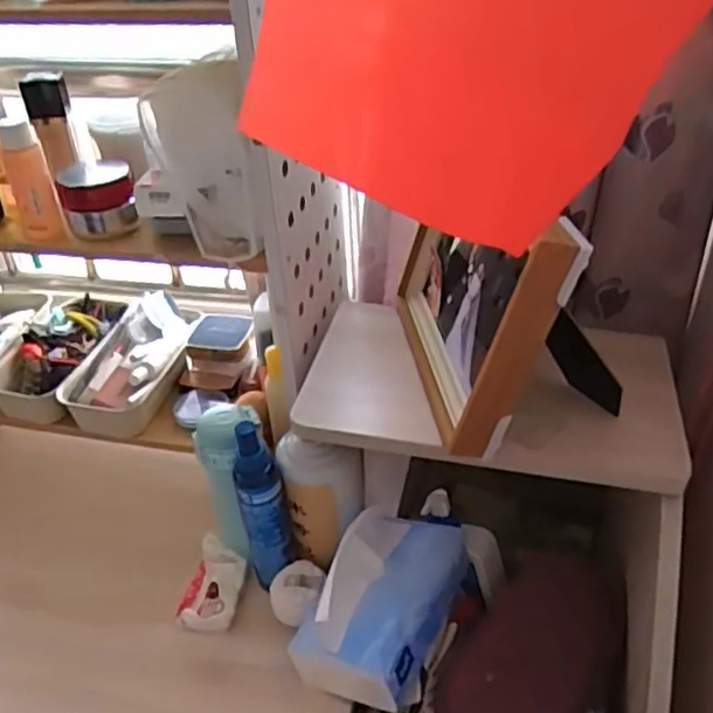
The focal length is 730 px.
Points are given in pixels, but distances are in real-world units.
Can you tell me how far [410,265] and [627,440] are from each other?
0.273 meters

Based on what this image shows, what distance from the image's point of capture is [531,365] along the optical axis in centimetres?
54.0

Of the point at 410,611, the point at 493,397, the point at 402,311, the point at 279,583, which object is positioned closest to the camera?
the point at 493,397

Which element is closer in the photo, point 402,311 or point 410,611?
point 410,611

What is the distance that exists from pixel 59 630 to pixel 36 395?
0.244 m

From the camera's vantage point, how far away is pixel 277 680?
25.66 inches

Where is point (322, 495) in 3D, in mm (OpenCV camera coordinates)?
(-32, 128, 673)

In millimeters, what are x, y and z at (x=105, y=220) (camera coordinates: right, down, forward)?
(-231, -126, 670)

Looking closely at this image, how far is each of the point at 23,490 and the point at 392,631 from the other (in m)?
0.539

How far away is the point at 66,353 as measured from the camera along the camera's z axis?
2.823 feet

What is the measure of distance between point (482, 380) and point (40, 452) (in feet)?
2.220

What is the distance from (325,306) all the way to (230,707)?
38.9 centimetres

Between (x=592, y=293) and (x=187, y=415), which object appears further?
(x=187, y=415)

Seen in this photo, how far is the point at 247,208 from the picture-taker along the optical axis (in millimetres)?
614

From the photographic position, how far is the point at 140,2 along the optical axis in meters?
0.538

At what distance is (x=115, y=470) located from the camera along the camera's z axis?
92.6 centimetres

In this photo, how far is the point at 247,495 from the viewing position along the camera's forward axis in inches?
25.65

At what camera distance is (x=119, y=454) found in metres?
0.948

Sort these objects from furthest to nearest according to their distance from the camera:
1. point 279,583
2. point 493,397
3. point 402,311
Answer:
point 402,311 → point 279,583 → point 493,397

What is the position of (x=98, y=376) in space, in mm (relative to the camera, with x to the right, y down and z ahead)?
(-280, 22, 789)

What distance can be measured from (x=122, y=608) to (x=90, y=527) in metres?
0.137

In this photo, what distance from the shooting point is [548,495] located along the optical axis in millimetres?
1065
